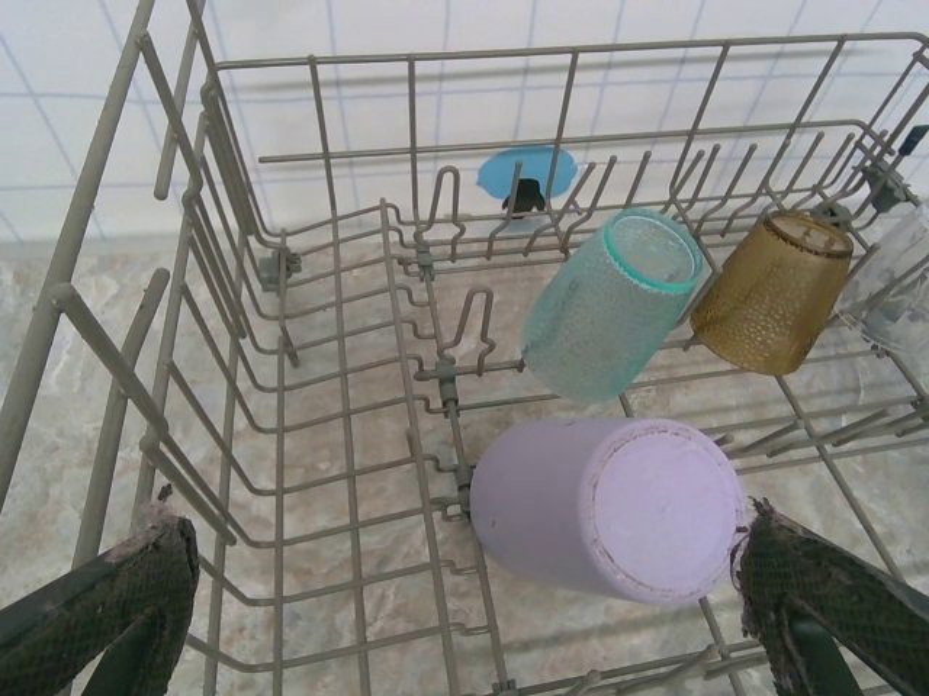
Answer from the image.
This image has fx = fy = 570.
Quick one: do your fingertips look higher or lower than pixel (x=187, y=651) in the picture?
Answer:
higher
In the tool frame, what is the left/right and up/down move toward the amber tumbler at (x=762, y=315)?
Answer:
right by 0.170 m and down by 0.058 m
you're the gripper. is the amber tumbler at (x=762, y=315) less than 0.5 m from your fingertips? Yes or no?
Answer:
yes
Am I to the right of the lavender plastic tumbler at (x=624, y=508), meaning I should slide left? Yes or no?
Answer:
no
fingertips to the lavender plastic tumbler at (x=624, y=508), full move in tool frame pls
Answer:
right by 0.051 m, down by 0.056 m and forward by 0.070 m
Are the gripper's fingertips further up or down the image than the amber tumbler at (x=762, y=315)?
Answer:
down
